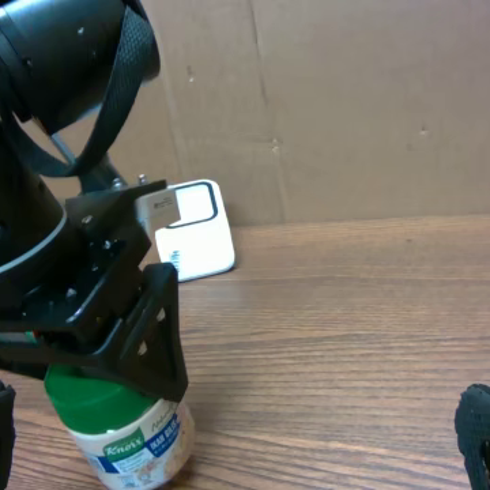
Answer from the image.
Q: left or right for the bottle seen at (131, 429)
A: left
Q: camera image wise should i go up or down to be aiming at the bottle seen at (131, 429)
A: down
